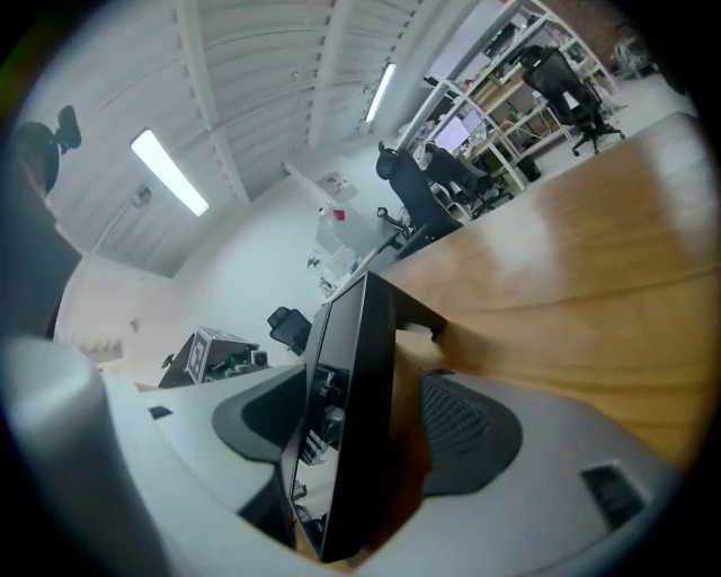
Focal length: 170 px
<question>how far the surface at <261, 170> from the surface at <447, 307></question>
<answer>3.293 meters</answer>
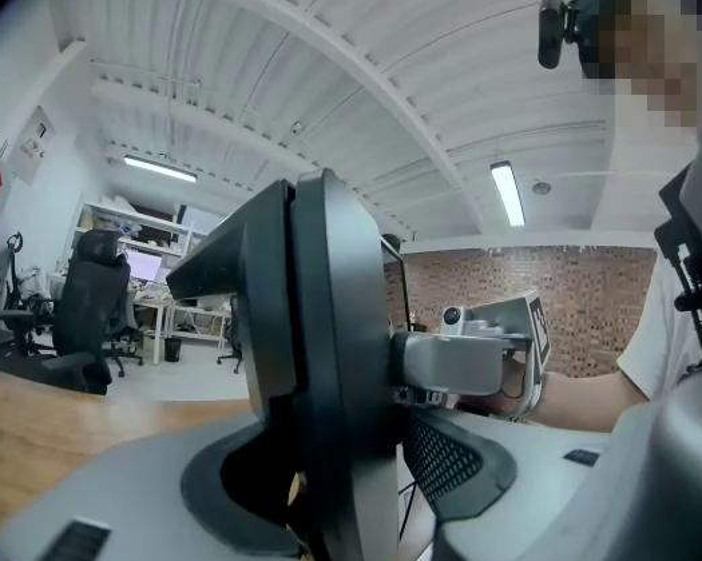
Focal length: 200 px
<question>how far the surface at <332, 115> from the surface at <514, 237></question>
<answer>3.083 meters</answer>
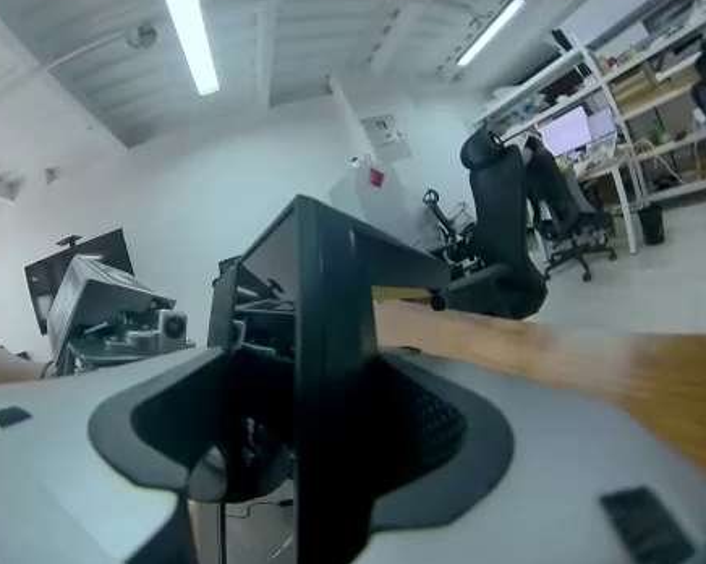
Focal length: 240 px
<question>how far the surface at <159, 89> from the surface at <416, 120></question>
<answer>3.089 meters</answer>
